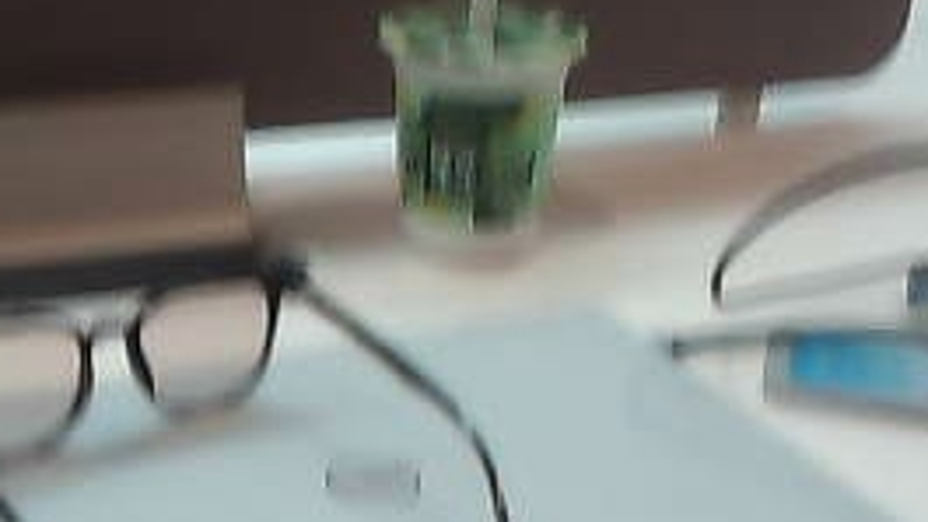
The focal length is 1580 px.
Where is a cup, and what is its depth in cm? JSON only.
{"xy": [481, 99], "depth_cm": 67.3}
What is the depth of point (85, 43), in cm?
74.6
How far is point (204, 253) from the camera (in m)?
0.733
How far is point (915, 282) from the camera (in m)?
0.695
